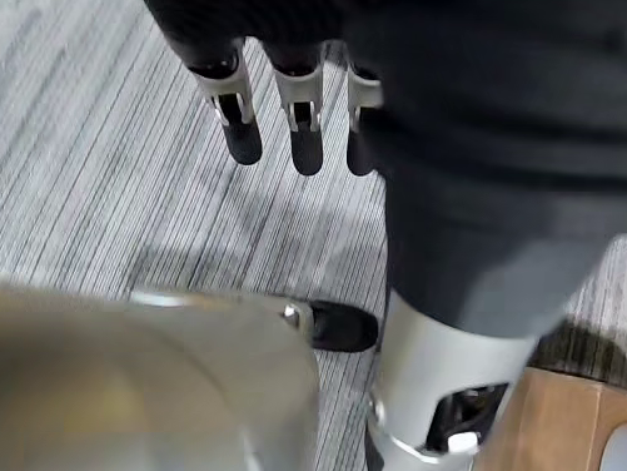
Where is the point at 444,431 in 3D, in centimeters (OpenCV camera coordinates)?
(3.9, 5.8, 10.6)

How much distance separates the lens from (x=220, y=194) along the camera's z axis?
0.58 metres

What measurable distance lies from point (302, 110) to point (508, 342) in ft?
0.40

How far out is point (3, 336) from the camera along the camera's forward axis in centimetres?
15.2

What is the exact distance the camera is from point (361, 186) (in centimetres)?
58.8

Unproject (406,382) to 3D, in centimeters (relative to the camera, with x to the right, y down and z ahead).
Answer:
(2.6, 4.1, 10.1)

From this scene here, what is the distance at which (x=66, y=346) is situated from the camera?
150 millimetres

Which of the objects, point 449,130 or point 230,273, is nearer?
point 449,130

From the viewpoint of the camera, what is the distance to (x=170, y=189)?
0.58m

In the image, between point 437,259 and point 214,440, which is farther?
point 214,440

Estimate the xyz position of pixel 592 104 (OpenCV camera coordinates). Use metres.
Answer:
(0.042, -0.020, 0.055)

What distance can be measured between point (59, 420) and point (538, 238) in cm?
15.1

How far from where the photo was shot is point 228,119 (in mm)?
167

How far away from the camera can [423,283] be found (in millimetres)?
82

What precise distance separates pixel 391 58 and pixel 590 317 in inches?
25.38

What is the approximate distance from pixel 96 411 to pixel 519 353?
13.4 cm

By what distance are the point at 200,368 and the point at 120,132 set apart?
548mm

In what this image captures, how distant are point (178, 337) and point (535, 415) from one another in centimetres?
45.8

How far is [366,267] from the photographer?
554mm

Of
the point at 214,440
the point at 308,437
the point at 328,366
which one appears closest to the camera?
the point at 214,440

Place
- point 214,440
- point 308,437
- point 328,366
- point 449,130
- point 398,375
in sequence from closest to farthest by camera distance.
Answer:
point 449,130 → point 398,375 → point 214,440 → point 308,437 → point 328,366

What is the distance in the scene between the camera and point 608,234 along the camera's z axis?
0.06m

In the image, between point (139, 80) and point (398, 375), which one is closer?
point (398, 375)
